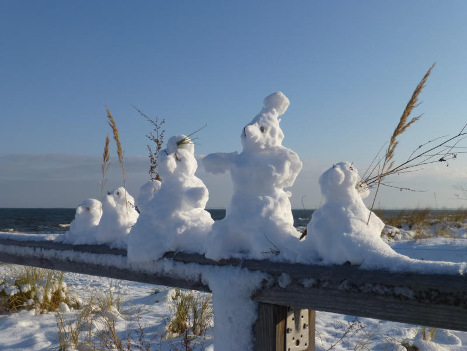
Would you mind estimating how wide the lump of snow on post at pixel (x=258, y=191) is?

17.5 cm

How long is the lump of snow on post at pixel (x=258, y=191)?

32.0 cm

